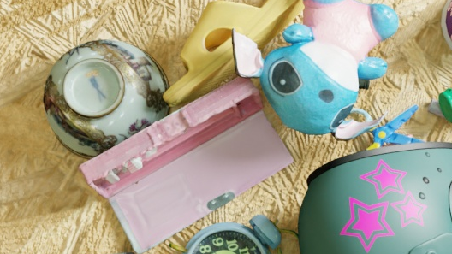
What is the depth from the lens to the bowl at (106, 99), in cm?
97.6
